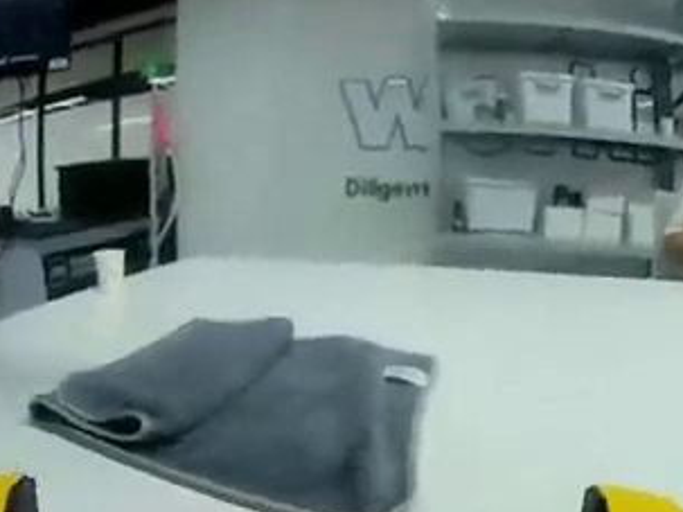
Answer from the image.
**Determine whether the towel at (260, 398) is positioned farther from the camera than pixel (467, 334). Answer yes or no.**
No

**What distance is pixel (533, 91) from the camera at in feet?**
6.7

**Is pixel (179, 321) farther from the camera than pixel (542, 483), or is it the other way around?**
pixel (179, 321)

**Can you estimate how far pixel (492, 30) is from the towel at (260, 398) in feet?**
7.8

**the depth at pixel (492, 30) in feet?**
7.3

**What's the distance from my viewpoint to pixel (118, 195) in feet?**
11.1

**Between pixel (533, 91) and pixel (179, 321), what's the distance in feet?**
6.4

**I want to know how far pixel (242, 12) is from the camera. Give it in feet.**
9.3

